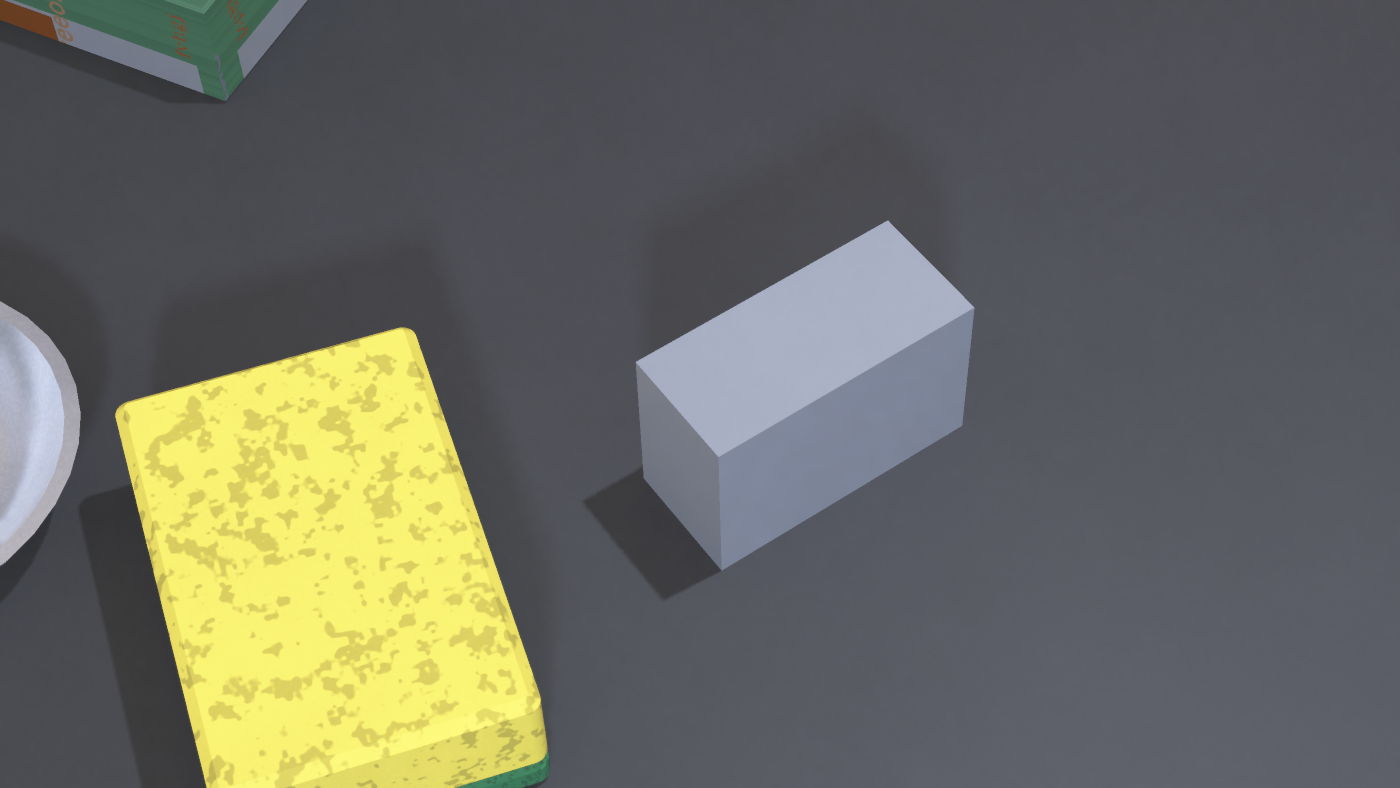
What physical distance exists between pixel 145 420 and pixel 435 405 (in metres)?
0.052

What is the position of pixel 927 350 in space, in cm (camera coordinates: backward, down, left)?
(-45.2, -0.8, -4.1)

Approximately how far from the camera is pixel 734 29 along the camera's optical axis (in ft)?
1.789

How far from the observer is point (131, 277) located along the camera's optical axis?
1.664 ft

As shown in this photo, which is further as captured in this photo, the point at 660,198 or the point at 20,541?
the point at 660,198

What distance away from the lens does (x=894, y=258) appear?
0.459 metres

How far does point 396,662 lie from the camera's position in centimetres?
42.1

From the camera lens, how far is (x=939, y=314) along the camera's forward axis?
451mm

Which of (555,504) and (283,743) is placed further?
(555,504)

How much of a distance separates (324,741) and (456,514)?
4.8 cm

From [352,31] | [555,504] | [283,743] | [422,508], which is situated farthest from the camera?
[352,31]

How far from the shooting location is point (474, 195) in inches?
20.41

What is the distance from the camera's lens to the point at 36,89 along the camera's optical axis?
53.9 cm

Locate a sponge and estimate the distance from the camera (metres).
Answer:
(331, 578), 0.431 metres

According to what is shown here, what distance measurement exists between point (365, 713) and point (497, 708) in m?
0.022

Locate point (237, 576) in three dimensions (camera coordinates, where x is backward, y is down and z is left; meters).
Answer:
(-0.432, 0.031, 0.079)

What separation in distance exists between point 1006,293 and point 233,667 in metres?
0.173

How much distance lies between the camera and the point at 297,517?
439 mm
